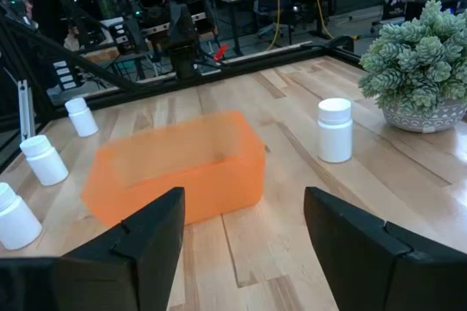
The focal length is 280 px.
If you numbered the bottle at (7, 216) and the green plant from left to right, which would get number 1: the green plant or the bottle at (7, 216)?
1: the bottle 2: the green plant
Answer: 1
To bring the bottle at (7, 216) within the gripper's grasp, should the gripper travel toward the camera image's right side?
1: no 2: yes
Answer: 1
